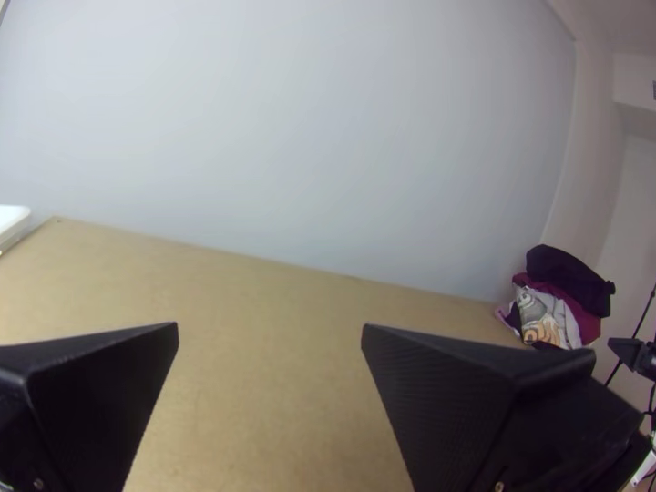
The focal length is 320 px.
depth to pixel <201, 177> - 59.5 cm.
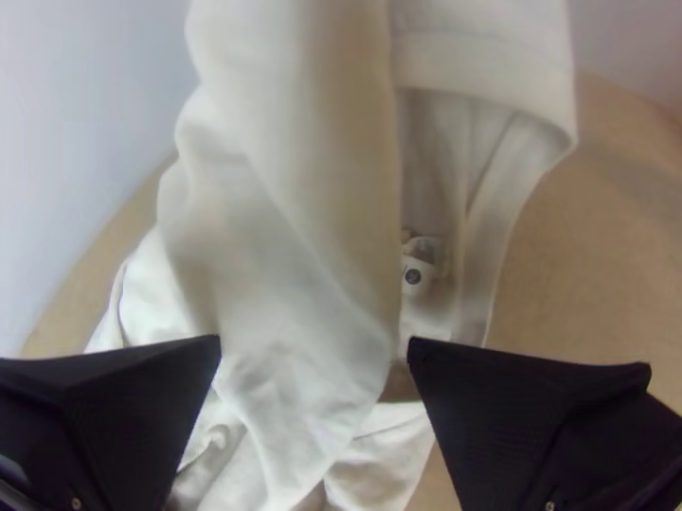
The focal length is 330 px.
depth to pixel <216, 452> - 14.2 cm.
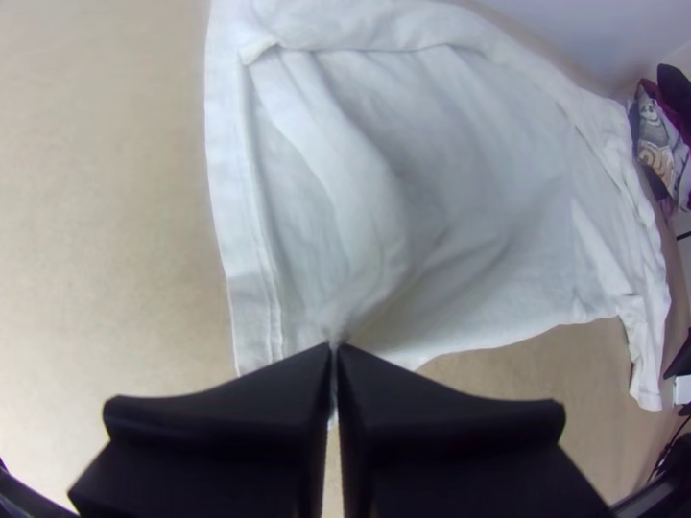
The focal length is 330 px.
depth to pixel <136, 12> - 15.0 cm.
